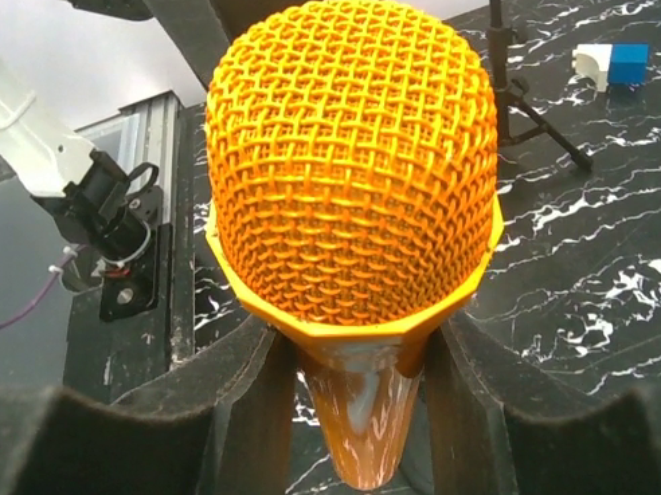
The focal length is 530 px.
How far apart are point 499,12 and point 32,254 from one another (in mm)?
660

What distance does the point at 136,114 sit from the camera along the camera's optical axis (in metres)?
0.865

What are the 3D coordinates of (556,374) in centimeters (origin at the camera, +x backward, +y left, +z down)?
(-43.4, -19.1, 10.8)

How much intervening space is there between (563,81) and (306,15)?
0.640 meters

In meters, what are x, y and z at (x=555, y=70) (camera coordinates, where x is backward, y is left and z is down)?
(-0.637, -0.284, -0.224)

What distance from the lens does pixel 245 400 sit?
0.246 ft

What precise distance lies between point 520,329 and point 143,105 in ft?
2.279

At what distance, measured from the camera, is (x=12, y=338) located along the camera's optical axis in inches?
25.91

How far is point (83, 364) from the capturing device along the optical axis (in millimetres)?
602

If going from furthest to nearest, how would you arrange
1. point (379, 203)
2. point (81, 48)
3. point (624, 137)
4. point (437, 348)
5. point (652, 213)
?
1. point (81, 48)
2. point (624, 137)
3. point (652, 213)
4. point (437, 348)
5. point (379, 203)

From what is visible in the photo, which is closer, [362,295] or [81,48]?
[362,295]

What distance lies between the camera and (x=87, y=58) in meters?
0.798

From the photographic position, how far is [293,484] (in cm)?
45.4

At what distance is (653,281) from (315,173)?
1.588ft

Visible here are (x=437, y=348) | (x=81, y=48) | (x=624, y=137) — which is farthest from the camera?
(x=81, y=48)

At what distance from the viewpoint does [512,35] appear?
1.515ft

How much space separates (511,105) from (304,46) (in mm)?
499

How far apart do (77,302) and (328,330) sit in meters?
0.655

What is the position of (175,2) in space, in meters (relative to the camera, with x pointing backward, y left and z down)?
(-0.181, 0.053, -0.084)

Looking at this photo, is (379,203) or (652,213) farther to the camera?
(652,213)

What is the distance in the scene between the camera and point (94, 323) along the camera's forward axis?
2.070 feet

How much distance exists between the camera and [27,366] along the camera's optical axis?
2.050 ft

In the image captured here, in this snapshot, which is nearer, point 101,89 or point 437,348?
point 437,348
